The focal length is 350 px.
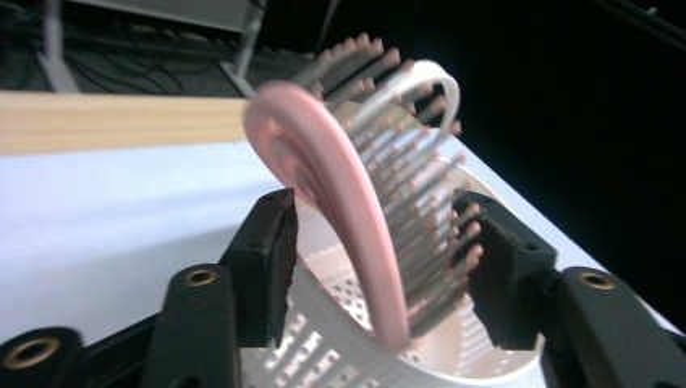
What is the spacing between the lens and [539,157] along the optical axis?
3.733 feet

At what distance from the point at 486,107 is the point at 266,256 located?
1.317 m

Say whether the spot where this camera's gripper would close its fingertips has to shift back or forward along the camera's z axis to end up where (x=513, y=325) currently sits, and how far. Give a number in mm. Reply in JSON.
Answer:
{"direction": "back", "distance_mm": 36}

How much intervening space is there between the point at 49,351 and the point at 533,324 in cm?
8.9

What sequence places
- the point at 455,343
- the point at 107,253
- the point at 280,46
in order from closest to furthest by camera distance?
1. the point at 107,253
2. the point at 455,343
3. the point at 280,46

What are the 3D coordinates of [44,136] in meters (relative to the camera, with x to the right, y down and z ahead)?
(-0.220, -0.042, 0.258)

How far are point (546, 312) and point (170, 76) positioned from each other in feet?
5.897

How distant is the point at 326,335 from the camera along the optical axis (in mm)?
105

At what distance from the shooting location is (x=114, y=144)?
281mm

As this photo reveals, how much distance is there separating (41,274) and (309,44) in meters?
2.385

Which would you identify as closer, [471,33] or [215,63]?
[471,33]

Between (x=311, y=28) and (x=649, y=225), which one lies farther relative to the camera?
(x=311, y=28)

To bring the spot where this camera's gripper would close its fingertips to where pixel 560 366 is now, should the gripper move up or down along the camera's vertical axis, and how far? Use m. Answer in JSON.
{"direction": "down", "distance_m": 0.026}

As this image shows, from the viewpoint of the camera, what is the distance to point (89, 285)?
0.178 metres

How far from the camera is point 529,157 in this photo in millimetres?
1158

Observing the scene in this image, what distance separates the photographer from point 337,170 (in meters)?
0.070

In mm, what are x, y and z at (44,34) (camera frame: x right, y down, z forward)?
(-1055, -564, 1236)

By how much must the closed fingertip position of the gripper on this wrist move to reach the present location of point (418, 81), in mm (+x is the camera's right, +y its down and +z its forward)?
(21, -52, 30)

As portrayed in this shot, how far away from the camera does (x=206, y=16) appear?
1.556 m

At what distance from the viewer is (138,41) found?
65.91 inches

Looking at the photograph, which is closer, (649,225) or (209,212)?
(209,212)

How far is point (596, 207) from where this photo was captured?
106.0 centimetres

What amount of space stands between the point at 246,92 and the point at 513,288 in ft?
5.830

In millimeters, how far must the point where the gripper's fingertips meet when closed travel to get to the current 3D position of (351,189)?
44

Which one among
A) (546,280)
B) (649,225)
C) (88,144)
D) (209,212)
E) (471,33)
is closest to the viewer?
(546,280)

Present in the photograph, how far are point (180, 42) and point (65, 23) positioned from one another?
0.479 m

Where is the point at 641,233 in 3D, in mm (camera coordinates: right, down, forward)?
(865, 116, 1001)
